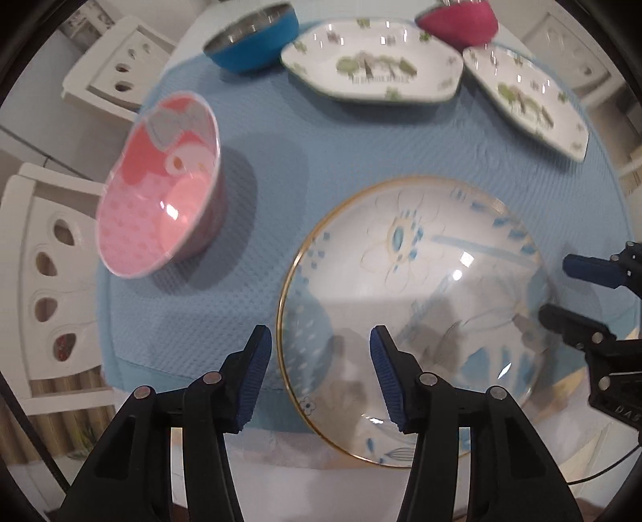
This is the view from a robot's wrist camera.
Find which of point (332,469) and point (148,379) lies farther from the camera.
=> point (148,379)
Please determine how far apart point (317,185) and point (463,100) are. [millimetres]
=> around 212mm
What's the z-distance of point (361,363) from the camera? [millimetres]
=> around 171mm
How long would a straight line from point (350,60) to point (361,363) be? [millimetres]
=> around 325mm
